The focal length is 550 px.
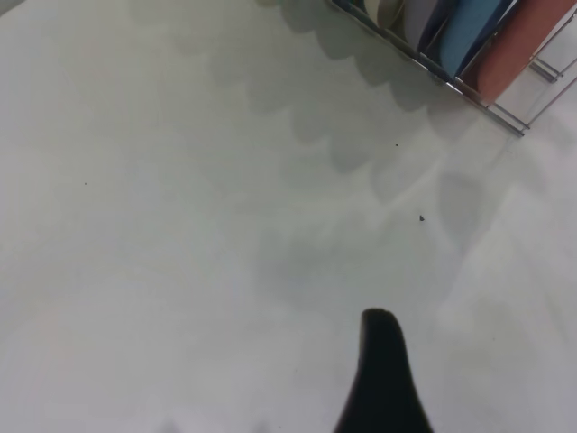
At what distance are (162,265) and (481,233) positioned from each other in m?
0.248

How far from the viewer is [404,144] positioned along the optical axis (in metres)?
0.456

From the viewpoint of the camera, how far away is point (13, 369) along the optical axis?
314 millimetres

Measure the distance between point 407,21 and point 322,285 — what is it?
21.3 cm

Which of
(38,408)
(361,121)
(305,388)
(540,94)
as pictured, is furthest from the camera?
(540,94)

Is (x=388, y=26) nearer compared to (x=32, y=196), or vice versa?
(x=32, y=196)

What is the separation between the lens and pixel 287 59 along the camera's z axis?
1.509 ft

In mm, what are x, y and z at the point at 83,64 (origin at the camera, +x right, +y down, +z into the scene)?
(-154, -116, 406)

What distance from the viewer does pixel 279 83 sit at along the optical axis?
17.63 inches

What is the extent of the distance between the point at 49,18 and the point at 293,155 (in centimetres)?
20.7

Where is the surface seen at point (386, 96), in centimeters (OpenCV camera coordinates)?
(7.8, -10.9, 47.3)

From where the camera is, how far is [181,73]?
42.6 centimetres

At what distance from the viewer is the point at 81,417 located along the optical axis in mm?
314

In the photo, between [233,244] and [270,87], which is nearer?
[233,244]

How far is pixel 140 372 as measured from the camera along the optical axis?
33.1 cm

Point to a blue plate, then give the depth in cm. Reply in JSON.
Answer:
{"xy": [473, 32], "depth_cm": 39.6}

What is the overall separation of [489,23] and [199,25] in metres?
0.222

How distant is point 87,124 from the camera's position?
38.7 centimetres
